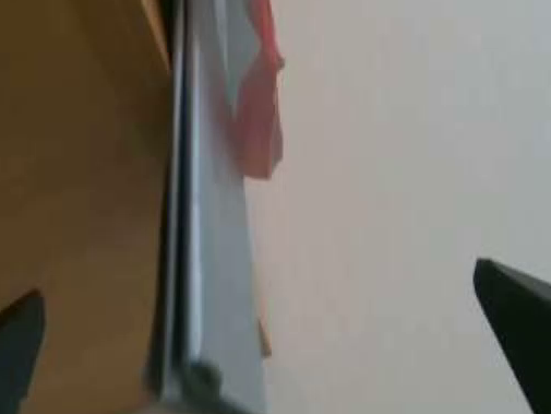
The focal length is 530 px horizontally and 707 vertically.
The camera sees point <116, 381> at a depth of 11.9 inches.
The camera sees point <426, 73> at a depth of 17.2 inches.
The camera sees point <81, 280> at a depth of 7.7 inches.
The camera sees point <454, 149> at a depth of 16.3 inches.
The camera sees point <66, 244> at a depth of 6.9 inches.
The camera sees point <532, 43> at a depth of 17.2 inches.
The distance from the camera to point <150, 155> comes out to 5.9 inches.
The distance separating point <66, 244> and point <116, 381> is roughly 5.7 inches.
